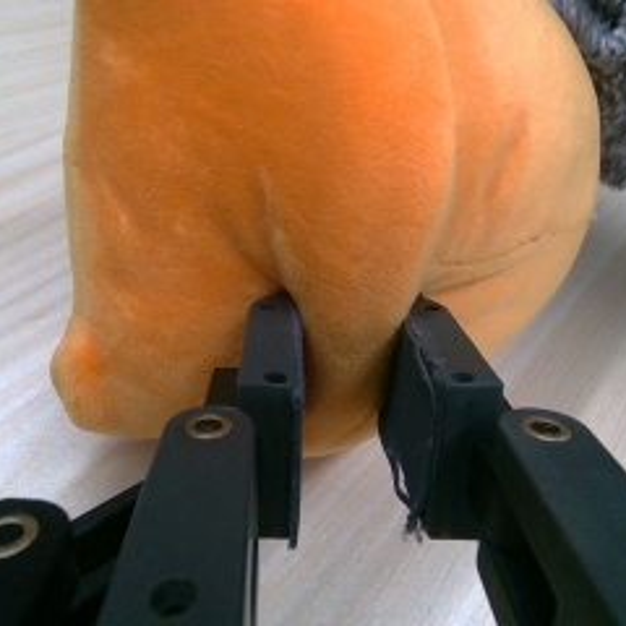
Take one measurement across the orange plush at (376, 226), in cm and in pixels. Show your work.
Actual size ≈ 9.8 cm
Endpoints: (69, 226), (585, 226)
Size in pixels = 585 - 69 = 516 px
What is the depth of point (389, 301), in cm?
8.7
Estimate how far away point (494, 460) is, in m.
0.069
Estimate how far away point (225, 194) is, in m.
0.085
